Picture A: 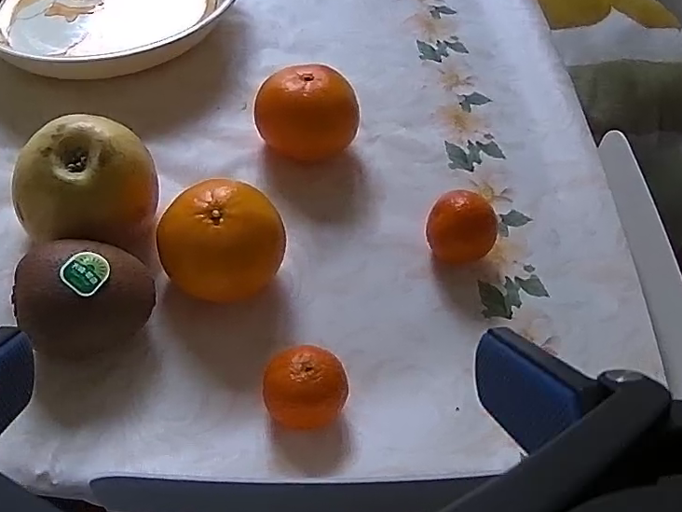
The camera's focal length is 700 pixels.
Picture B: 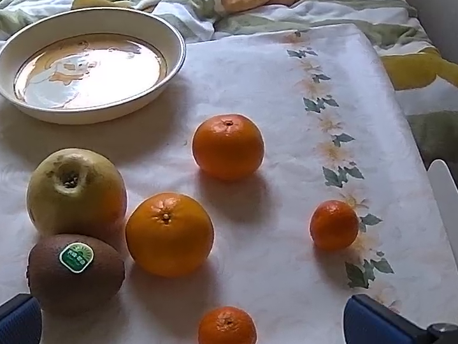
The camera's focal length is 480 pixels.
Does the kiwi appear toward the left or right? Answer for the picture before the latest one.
left
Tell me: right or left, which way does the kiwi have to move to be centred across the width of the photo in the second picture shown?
right
